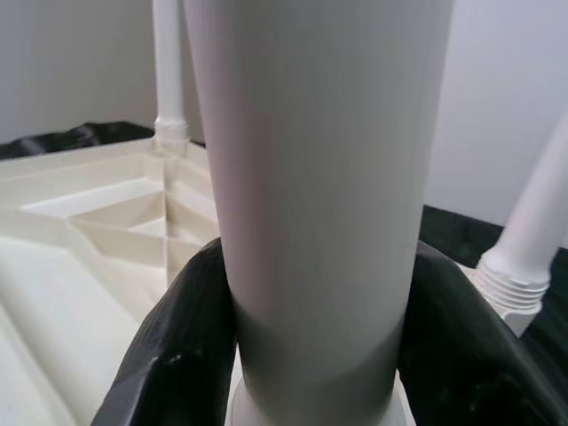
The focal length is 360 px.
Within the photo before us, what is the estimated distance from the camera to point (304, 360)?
0.208 feet

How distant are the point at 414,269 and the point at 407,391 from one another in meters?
0.023

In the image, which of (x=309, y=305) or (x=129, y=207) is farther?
(x=129, y=207)

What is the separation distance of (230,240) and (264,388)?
0.032 meters

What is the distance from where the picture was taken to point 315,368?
64mm

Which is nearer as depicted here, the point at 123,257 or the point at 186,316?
the point at 186,316

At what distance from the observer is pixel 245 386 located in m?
0.078

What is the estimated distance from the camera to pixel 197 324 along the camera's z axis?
0.058 m

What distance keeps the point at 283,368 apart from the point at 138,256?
26.5 centimetres

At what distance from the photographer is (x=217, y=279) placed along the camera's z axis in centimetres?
6.7

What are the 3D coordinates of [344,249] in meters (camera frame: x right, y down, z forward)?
(0.009, 0.006, 0.055)

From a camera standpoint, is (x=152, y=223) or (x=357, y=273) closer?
(x=357, y=273)

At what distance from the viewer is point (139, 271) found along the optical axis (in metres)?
0.285

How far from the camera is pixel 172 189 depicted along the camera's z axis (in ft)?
1.346

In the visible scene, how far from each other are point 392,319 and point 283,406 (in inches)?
1.11

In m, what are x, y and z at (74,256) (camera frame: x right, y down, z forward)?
(-0.170, 0.039, 0.291)

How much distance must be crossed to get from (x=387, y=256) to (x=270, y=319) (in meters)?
0.023

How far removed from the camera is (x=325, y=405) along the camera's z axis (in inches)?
2.67

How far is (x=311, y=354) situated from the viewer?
0.205 ft

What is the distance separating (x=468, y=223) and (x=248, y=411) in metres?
0.393

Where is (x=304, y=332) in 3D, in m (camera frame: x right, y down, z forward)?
(0.004, 0.021, 0.060)
